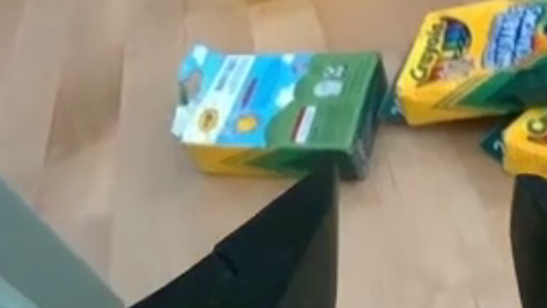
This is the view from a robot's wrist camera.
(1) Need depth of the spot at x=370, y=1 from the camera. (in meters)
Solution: around 0.446 meters
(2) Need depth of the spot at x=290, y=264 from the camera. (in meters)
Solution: around 0.074 meters
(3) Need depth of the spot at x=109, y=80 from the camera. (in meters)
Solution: around 0.470 meters
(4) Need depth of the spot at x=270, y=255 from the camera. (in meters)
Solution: around 0.076 meters
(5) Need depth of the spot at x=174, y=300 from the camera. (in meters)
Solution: around 0.067 meters
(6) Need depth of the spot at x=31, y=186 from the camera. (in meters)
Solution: around 0.416 meters
